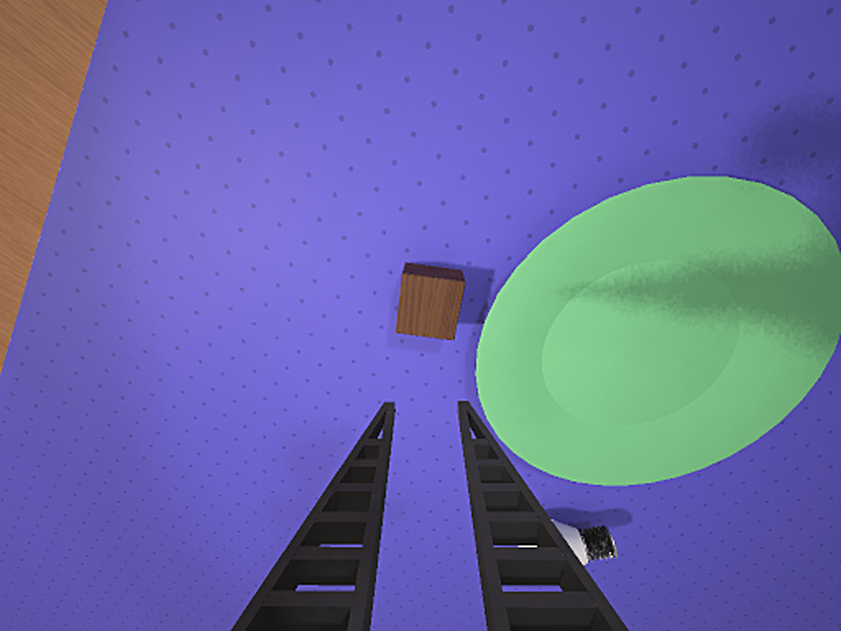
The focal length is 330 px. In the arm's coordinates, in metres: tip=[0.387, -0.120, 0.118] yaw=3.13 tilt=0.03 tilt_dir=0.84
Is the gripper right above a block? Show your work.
Block: at (429, 301)
Spot straight below the gripper: (428, 302)
Gap right in the image ≈ 0.001 m
Gap up in the image ≈ 0.001 m
Image right, in the arm's axes = (cos(yaw), sin(yaw)) = (cos(3.13), sin(3.13)) = (-1.000, 0.012)
Image up, in the arm's axes = (-sin(yaw), cos(yaw)) = (-0.012, -1.000)
Move = gap right * image right + gap up * image up = 0.001 * (-1.000, 0.012) + 0.001 * (-0.012, -1.000) = (-0.001, -0.001) m
Target = tip + move = (0.387, -0.120) + (-0.001, -0.001) = (0.386, -0.121) m
Length of the move = sqrt((-0.001)^2 + (-0.001)^2) = 0.001 m
Lined up (within 0.02 m)? 0.001 < 0.02, so yes
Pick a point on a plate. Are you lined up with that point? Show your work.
Plate: at (661, 331)
Spot straight below the gripper: (428, 302)
Gap right in the image ≈ 0.168 m
Gap up in the image ≈ -0.032 m
Image right, in the arm's axes = (cos(yaw), sin(yaw)) = (cos(3.13), sin(3.13)) = (-1.000, 0.012)
Image up, in the arm's axes = (-sin(yaw), cos(yaw)) = (-0.012, -1.000)
Move = gap right * image right + gap up * image up = 0.168 * (-1.000, 0.012) + (-0.032) * (-0.012, -1.000) = (-0.168, 0.034) m
Target = tip + move = (0.387, -0.120) + (-0.168, 0.034) = (0.219, -0.086) m
Length of the move = sqrt((-0.168)^2 + 0.034^2) = 0.171 m
Lined up (within 0.02 m)? 0.171 >= 0.02, so no
